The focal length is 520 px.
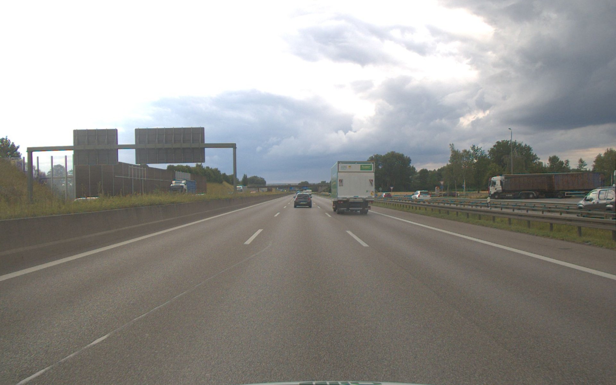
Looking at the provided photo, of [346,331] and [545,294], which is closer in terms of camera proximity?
[346,331]

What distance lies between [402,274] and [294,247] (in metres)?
5.00

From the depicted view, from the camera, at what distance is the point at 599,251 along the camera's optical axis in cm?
1343

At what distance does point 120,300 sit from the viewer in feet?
24.0

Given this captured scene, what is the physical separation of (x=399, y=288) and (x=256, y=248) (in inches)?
249

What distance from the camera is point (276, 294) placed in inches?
305

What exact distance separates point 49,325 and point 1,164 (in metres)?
78.4

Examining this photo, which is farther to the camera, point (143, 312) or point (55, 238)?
point (55, 238)

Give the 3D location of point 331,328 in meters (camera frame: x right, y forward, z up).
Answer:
(0.21, 5.83, -1.49)

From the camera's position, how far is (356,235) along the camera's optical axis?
17.9 m

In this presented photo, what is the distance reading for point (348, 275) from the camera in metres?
9.65

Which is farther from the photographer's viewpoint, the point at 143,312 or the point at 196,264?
the point at 196,264

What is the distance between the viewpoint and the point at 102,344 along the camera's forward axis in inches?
204

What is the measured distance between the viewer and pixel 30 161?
64.6 meters

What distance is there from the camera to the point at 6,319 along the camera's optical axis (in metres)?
6.23

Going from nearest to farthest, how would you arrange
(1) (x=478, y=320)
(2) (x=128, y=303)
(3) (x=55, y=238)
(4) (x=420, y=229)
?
1. (1) (x=478, y=320)
2. (2) (x=128, y=303)
3. (3) (x=55, y=238)
4. (4) (x=420, y=229)

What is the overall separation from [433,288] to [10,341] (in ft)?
19.0

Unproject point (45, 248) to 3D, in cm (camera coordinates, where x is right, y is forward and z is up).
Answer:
(-618, 1197, -131)

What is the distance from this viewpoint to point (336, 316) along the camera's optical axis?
6297 mm

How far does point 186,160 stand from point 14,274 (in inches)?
2263

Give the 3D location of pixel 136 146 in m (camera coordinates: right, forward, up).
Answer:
(-22.18, 64.92, 5.11)

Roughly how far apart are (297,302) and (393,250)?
7008mm

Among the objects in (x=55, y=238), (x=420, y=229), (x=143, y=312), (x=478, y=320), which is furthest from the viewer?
(x=420, y=229)
